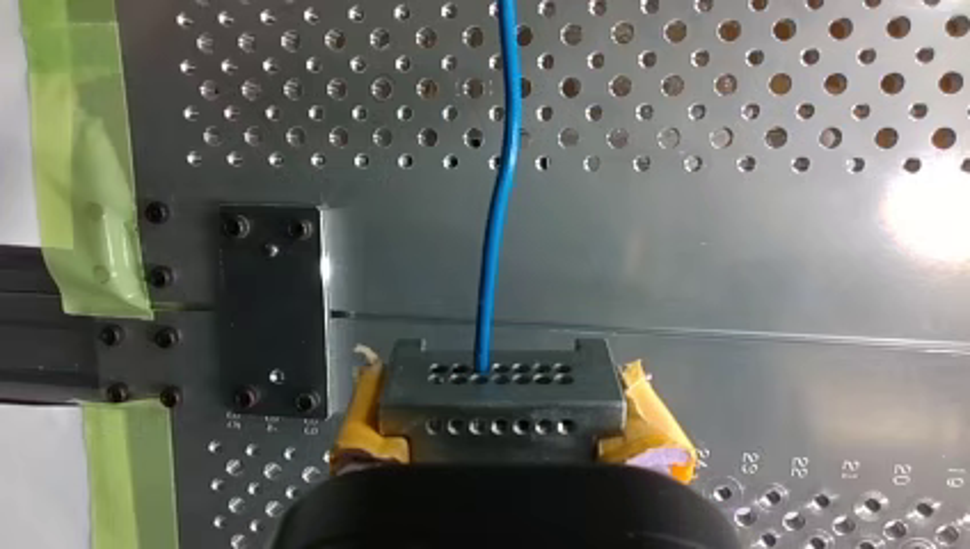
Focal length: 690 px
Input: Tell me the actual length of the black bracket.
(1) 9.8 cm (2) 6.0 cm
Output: (1) 9.8 cm
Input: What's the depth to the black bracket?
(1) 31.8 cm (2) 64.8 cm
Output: (1) 31.8 cm
